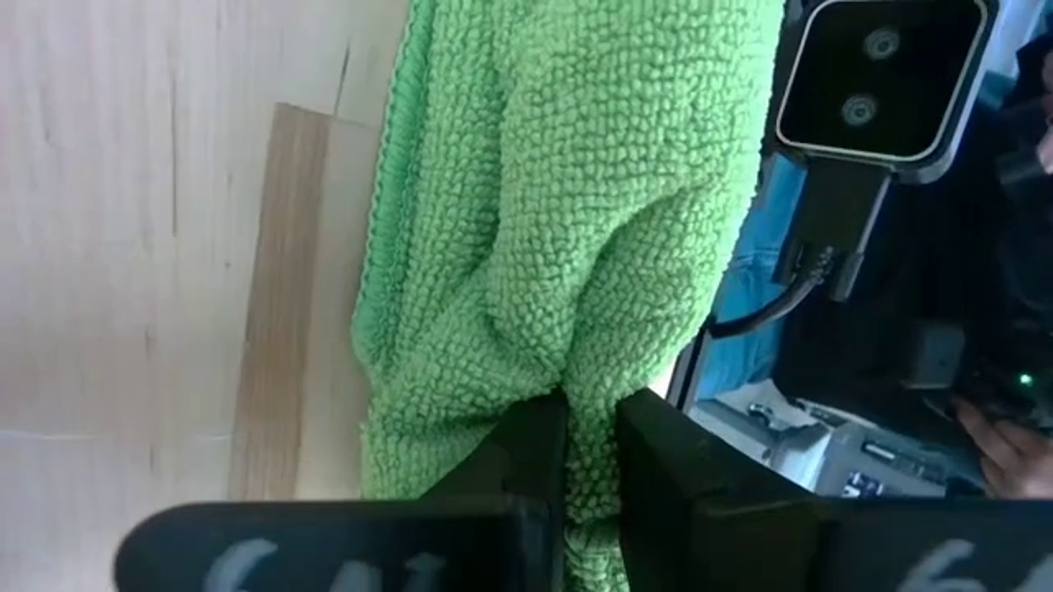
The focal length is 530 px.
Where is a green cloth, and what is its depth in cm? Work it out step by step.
Pixel: (568, 165)
Edges: (369, 244), (711, 300)
Span in pixels = sqrt((711 - 369)^2 + (300 - 244)^2) = 347 px
Actual span: about 5.7 cm
Distance from the camera = focal length * actual span / span in pixels = 530 * 5.7 / 347 = 8.7 cm
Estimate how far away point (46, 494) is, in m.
0.068
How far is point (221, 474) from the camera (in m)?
0.084
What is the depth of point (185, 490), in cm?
8.1
